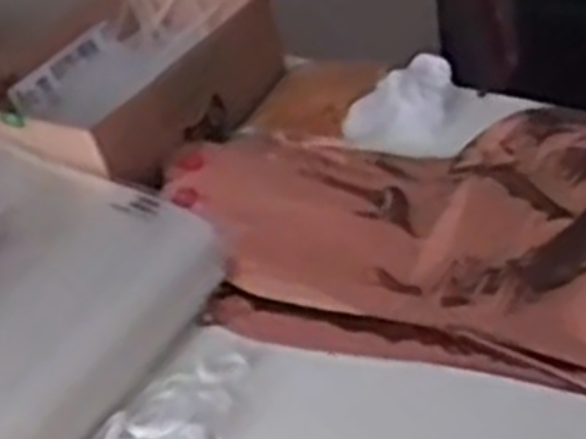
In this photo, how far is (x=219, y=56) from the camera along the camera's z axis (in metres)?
0.759

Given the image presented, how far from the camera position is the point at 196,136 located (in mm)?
751

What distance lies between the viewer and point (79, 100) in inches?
30.65

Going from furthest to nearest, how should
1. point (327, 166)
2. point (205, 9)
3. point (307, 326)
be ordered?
point (205, 9)
point (327, 166)
point (307, 326)

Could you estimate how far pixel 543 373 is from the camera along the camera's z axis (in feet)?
1.893

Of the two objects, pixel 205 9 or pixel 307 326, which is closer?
pixel 307 326

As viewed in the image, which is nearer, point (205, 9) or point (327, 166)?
point (327, 166)

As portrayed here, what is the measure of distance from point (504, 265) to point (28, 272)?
0.261 meters

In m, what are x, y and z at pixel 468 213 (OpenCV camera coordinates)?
(0.106, -0.004, 0.677)

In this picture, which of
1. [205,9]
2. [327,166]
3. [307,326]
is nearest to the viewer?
[307,326]

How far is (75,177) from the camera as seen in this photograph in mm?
685

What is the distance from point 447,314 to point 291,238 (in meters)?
0.112

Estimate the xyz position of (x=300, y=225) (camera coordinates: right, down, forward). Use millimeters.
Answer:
(5, 4, 685)

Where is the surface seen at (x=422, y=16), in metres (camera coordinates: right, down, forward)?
(0.167, -0.257, 1.465)

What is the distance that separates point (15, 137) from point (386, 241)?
9.03 inches

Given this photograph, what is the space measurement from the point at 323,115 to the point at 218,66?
0.075 m

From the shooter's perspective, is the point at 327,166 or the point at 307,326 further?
the point at 327,166

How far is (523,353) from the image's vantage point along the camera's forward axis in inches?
23.25

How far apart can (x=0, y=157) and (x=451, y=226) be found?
0.270m

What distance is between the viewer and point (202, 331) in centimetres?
63.6

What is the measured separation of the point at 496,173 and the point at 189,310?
209mm

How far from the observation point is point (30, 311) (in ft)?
2.054

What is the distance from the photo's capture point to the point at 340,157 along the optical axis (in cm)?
72.8
